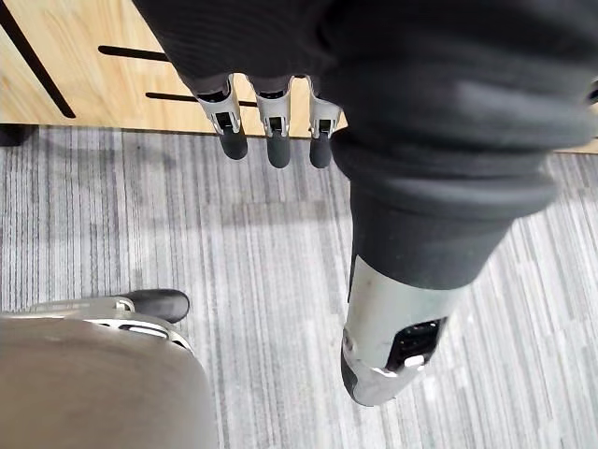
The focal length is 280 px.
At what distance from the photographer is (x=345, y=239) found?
2.327ft

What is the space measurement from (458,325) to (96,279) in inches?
34.11

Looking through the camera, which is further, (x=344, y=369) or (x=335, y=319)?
(x=335, y=319)

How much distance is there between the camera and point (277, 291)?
2.060ft

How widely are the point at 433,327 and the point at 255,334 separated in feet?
1.866

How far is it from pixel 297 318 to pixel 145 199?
0.404 metres

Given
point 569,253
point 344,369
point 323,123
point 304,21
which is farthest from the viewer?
point 569,253

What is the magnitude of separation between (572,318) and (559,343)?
0.117 metres

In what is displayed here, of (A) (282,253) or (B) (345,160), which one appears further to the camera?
(A) (282,253)

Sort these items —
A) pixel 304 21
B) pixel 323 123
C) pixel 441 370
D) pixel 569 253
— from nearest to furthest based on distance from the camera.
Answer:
1. pixel 304 21
2. pixel 323 123
3. pixel 441 370
4. pixel 569 253

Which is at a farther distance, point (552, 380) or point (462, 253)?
point (552, 380)

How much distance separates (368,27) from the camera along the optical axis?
0.048m

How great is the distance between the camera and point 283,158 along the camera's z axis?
19.1 centimetres

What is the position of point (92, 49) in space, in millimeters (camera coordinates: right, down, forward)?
(-254, -217, 332)

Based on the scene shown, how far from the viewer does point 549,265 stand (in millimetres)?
961

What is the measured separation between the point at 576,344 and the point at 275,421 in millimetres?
1039

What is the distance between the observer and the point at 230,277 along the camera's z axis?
1.965 feet

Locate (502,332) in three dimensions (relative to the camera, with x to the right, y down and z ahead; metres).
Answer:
(0.576, 0.293, 0.836)

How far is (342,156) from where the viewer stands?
68 mm

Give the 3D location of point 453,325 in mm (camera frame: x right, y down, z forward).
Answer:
(404, 253, 780)

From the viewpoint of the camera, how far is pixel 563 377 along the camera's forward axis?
897mm

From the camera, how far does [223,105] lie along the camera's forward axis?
13.4cm

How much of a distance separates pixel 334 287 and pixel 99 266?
1.586 feet
